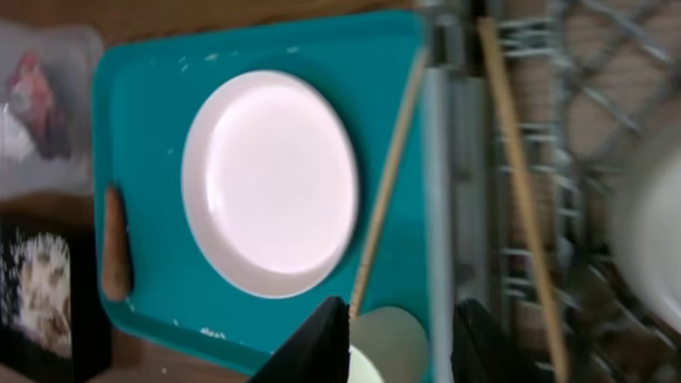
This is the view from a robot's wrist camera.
<question>What depth would a depth sensor at the camera report for the teal tray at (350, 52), in cm? Format: JSON</question>
<answer>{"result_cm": 34.2}</answer>
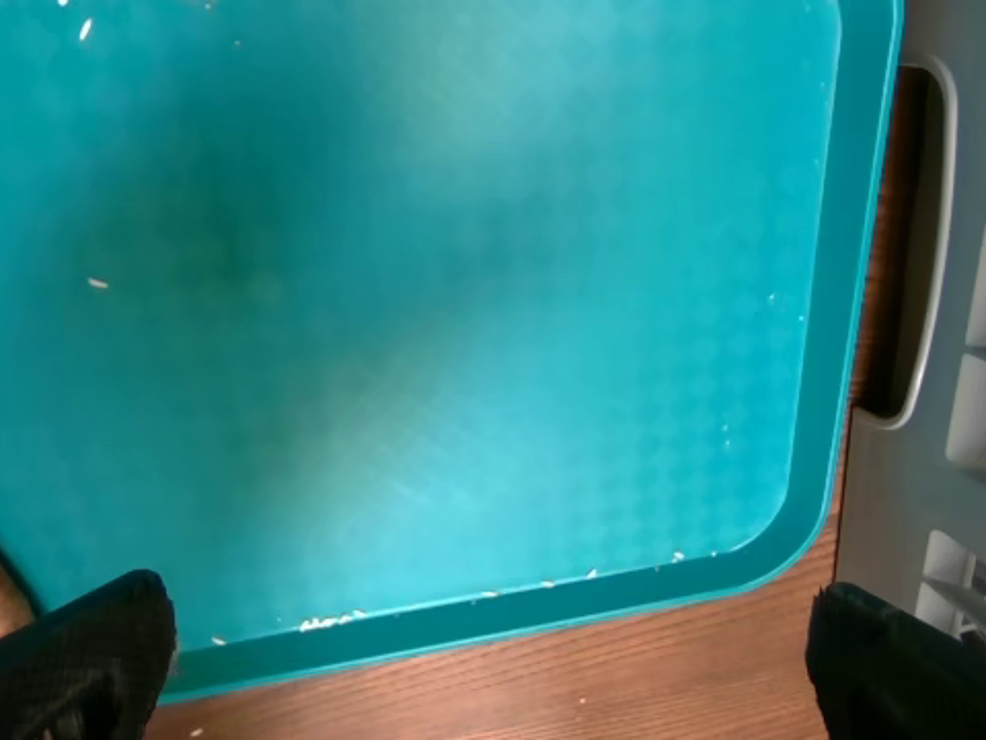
<question>What depth would a depth sensor at the camera report for the teal tray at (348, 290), in cm? Format: JSON</question>
<answer>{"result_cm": 25.7}</answer>
